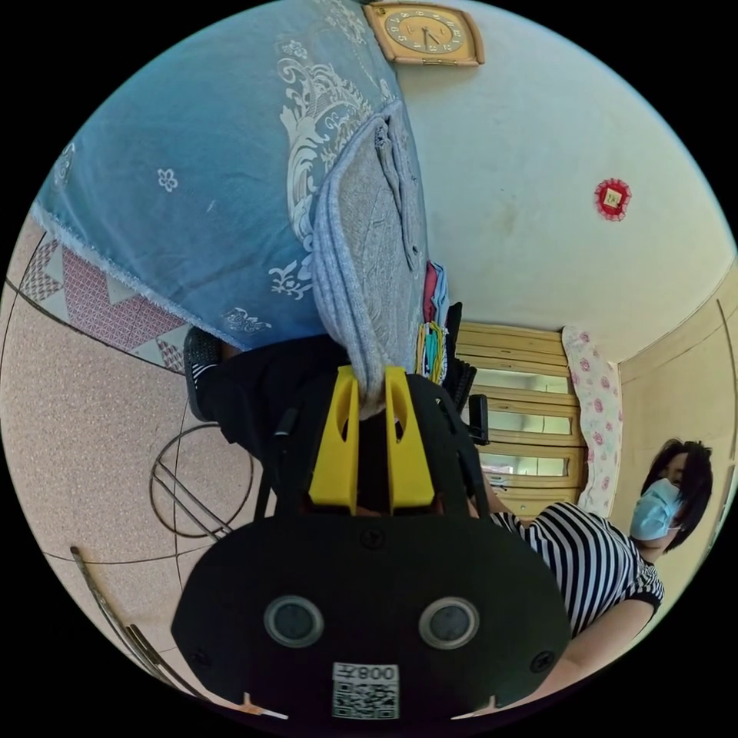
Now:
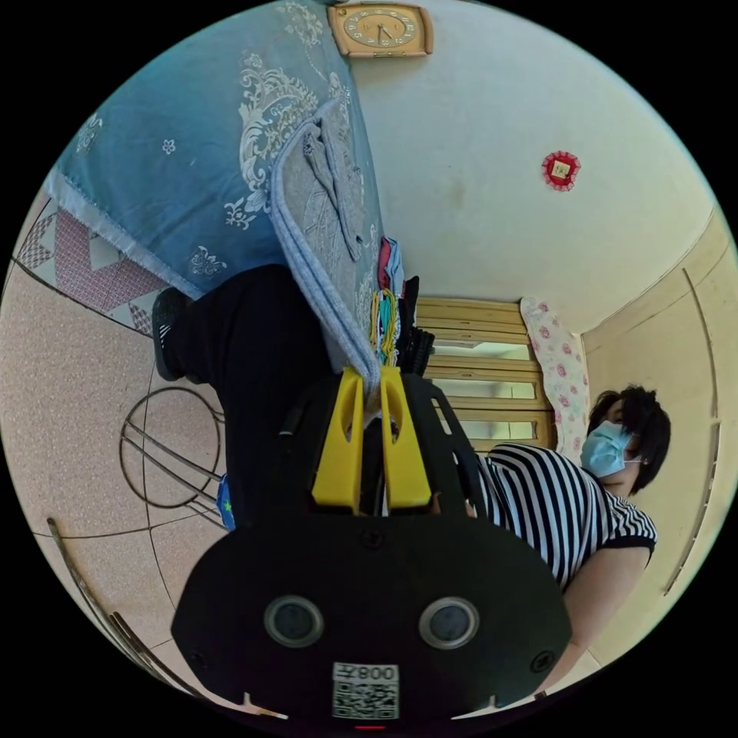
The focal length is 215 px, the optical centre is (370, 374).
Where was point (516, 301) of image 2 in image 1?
[558, 330]
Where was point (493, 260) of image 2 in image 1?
[539, 289]
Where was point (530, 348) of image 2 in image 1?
[570, 381]
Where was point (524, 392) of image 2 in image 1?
[560, 427]
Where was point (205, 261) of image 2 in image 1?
[244, 321]
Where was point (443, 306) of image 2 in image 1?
[483, 333]
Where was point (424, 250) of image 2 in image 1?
[469, 276]
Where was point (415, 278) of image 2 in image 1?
[458, 304]
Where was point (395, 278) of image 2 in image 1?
[441, 309]
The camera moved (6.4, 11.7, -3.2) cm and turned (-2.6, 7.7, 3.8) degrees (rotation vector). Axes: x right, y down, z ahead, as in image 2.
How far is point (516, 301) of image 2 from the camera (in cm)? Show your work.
Same point in image 1: (558, 330)
Lens distortion: too large to triangulate
Estimated depth ≈ 172.0 cm
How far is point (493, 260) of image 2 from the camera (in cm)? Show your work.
Same point in image 1: (539, 289)
Lens distortion: too large to triangulate
Estimated depth ≈ 128.7 cm
